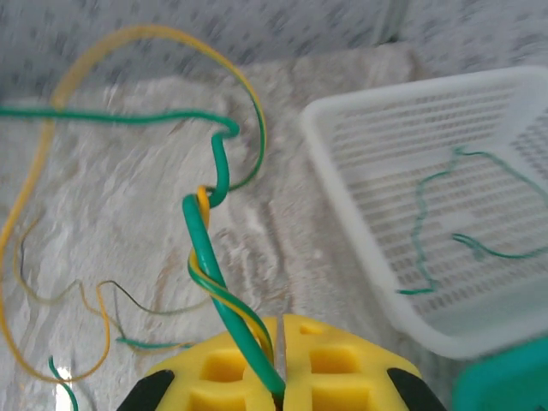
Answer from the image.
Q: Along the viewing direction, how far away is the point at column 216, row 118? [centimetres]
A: The depth is 47.7 centimetres.
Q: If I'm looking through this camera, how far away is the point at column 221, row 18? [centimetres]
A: Its depth is about 54.8 centimetres.
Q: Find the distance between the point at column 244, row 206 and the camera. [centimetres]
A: The point at column 244, row 206 sits about 39.5 centimetres away.
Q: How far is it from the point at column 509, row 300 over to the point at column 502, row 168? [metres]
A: That's roughly 0.195 metres.
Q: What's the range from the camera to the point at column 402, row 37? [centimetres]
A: That's 65.8 centimetres.
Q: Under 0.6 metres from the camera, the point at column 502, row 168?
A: Yes.
